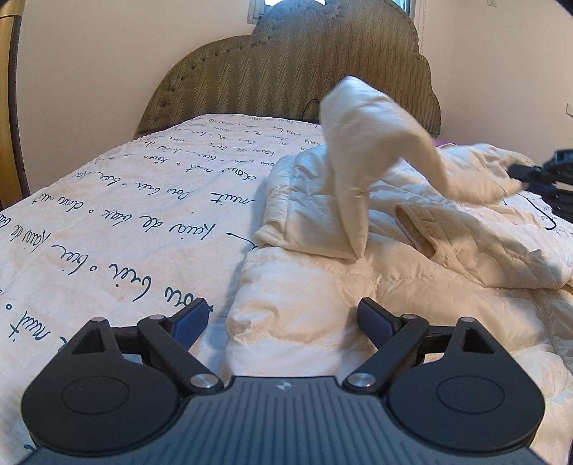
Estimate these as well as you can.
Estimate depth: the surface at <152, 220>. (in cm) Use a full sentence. The z-distance from the camera to the surface at <152, 220> is 21.2 centimeters.
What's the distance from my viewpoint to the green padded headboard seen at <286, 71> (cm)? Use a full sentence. The estimated depth of the green padded headboard seen at <286, 71> from the camera is 88.0 centimeters.
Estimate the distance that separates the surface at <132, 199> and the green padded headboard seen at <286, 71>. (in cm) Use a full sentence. In the real scene, the surface at <132, 199> and the green padded headboard seen at <286, 71> are separated by 88.6 centimeters, point to point.
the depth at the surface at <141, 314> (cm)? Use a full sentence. The depth at the surface at <141, 314> is 13.2 centimeters.
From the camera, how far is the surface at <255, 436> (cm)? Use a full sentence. The distance from the camera to the surface at <255, 436> is 4.2 centimeters.
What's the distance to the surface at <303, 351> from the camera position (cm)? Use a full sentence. The distance between the camera and the surface at <303, 351> comes out to 11.9 centimeters.
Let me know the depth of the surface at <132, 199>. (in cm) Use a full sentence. The camera sees the surface at <132, 199> at a depth of 24.1 centimeters.
